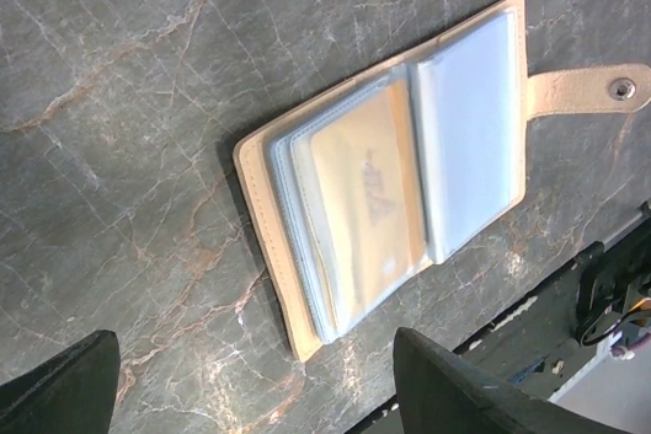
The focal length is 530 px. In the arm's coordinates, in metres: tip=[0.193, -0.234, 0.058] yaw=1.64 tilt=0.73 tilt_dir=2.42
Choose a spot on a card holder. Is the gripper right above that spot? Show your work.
Card holder: pixel (384, 170)
Going straight down, the gripper lands at: (177, 279)
Error right in the image ~ 0.085 m
Error up in the image ~ 0.031 m
Image right, in the arm's axes = (cos(yaw), sin(yaw)) = (cos(1.64), sin(1.64)) = (-0.069, 0.998)
Image up, in the arm's axes = (-sin(yaw), cos(yaw)) = (-0.998, -0.069)
Move = error right * image right + error up * image up = 0.085 * (-0.069, 0.998) + 0.031 * (-0.998, -0.069) = (-0.037, 0.083) m
New position = tip + move = (0.193, -0.234) + (-0.037, 0.083) = (0.156, -0.151) m
Length of the move = sqrt((-0.037)**2 + 0.083**2) = 0.091 m
Lined up (within 0.02 m)? 0.091 >= 0.02, so no
